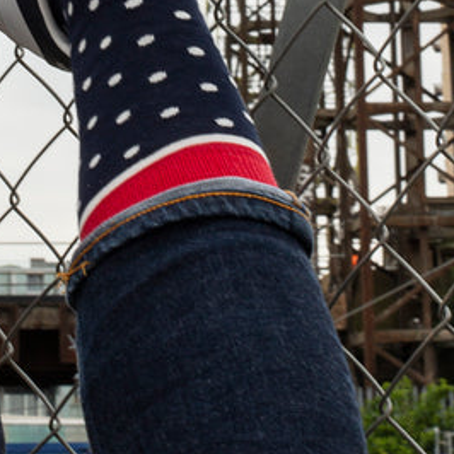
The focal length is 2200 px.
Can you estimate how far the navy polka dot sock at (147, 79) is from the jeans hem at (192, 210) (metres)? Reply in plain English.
The Euclidean distance from the jeans hem at (192, 210) to the navy polka dot sock at (147, 79) measures 0.084 meters.

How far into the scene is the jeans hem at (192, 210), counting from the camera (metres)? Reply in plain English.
The jeans hem at (192, 210) is at a depth of 0.975 meters.

